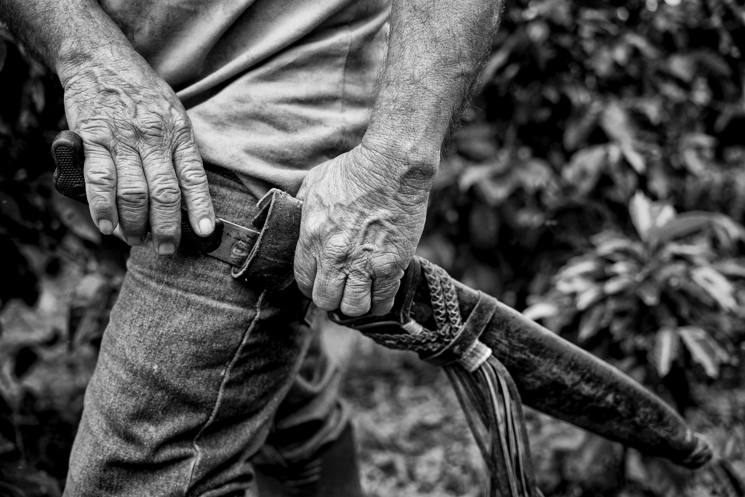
- how long the black rubber knife grip seen at (77, 189) is (inches)? Round it. Just the number.
= 6
- Checking: how far is the black rubber knife grip seen at (77, 189) from my camera right now (inches)? Round it. Just the number.
= 29
